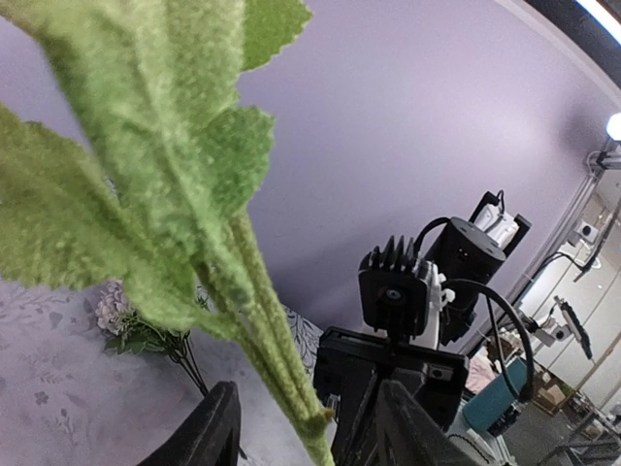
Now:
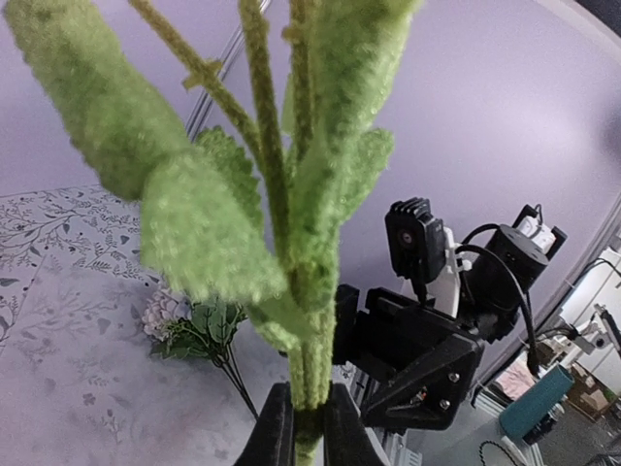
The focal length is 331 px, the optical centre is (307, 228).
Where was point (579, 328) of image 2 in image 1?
[539, 321]
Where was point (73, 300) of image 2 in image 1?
[24, 292]
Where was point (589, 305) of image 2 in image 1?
[548, 297]
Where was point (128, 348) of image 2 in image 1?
[81, 343]
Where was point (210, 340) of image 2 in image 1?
[166, 333]
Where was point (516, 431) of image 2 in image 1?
[480, 424]
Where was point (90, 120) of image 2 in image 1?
moved
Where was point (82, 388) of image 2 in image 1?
[35, 387]
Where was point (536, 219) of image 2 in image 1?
[497, 208]
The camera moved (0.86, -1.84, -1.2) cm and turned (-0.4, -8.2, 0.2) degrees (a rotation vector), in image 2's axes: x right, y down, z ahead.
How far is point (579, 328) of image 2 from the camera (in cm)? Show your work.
In image 1: (539, 321)
Lens distortion: too large to triangulate
Depth ≈ 61.2 cm
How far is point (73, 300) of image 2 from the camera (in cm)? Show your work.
In image 1: (24, 292)
Lens distortion: too large to triangulate
Depth ≈ 38.6 cm
